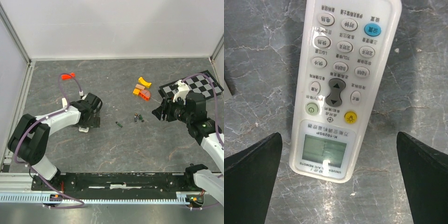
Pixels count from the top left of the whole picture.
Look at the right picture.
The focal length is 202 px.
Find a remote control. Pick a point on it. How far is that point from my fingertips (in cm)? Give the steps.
Where the fingertips would meet: at (338, 138), depth ≈ 14.9 cm
Remote control: at (341, 84), depth ≈ 11.8 cm
Ahead = object depth − fingertip depth = 11.8 − 14.9 = -3.1 cm
Right of the fingertips ≈ 0.2 cm
Down from the fingertips ≈ -3.5 cm
Distance = √(ahead² + right² + down²) = √((-3.1)² + 0.2² + (-3.5)²) = 4.7 cm
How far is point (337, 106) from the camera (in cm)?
12.4
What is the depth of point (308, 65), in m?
0.116
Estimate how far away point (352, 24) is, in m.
0.104
